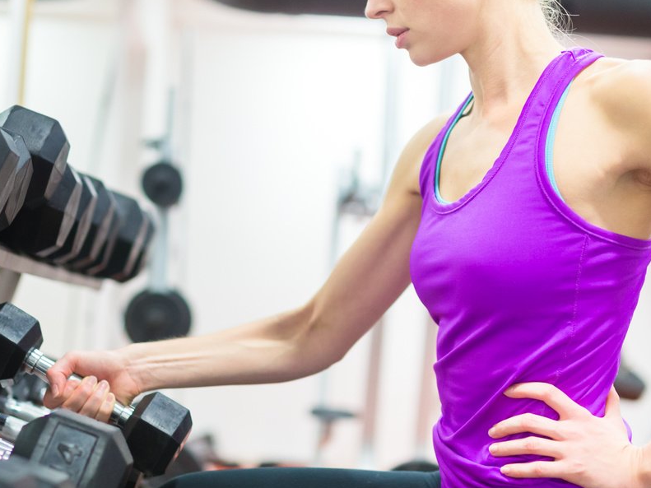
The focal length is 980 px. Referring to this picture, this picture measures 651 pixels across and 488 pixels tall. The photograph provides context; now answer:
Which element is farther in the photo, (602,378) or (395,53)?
(395,53)

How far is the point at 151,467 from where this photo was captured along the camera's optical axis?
1.13m

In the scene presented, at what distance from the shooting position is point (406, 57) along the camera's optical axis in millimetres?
5431

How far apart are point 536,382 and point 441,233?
192mm

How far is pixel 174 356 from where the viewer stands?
134cm

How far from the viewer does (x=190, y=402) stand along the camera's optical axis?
17.8 feet

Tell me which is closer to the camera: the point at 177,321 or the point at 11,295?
the point at 11,295

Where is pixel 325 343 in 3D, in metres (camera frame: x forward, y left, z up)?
(1.39, 0.00, -0.14)

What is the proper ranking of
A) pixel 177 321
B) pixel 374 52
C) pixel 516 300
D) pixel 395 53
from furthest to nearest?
1. pixel 374 52
2. pixel 395 53
3. pixel 177 321
4. pixel 516 300

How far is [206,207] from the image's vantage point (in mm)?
5737

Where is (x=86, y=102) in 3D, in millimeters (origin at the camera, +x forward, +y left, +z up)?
(3902, 961, 570)

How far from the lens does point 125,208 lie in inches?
66.3

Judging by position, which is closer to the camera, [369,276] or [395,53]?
[369,276]

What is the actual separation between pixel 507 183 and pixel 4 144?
1.73ft

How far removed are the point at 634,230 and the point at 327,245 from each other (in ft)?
15.2

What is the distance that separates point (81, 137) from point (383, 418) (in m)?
2.59

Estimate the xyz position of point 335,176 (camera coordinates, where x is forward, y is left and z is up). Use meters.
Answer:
(5.73, -0.05, 0.39)

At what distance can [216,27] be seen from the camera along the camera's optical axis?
5862 mm

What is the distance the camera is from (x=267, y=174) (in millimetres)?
5752

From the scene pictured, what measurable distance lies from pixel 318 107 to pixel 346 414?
6.92 feet

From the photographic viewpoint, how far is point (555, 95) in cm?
110

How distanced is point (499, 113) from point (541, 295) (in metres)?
0.26

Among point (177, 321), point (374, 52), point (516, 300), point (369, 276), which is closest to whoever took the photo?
point (516, 300)
